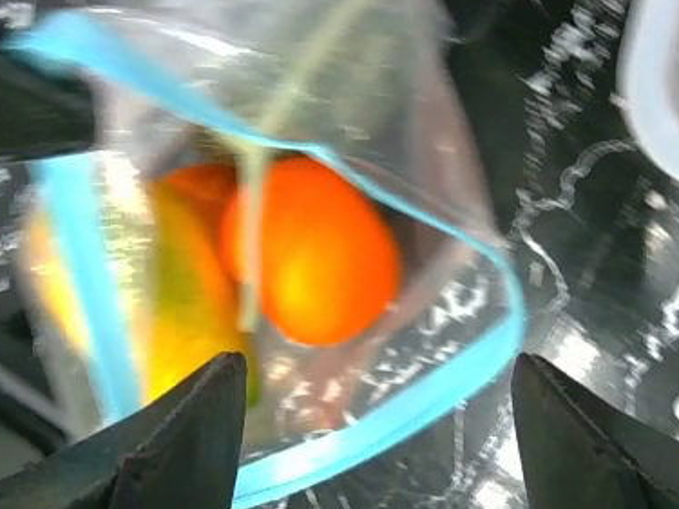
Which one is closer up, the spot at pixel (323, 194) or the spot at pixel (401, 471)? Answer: Looks like the spot at pixel (323, 194).
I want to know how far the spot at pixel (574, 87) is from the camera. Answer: It's 12.8 inches away.
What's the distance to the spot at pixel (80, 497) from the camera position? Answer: 3.0 inches from the camera.
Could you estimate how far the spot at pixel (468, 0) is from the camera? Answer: I'd say 13.3 inches.
